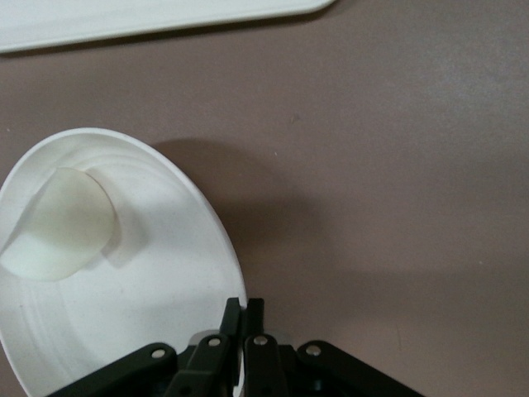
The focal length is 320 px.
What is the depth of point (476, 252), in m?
0.193
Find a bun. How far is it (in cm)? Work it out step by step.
Position in the image: (58, 227)
Endpoints: (29, 206), (92, 259)
Size in pixels = √((92 − 29)² + (259 − 206)²) = 82 px
Actual size ≈ 4.6 cm
Depth = focal length × actual size ÷ size in pixels = 320 × 4.6 ÷ 82 = 18.0 cm
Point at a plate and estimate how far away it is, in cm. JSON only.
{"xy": [164, 273], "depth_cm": 20.9}
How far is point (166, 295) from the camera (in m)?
0.209
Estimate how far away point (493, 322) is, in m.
0.196
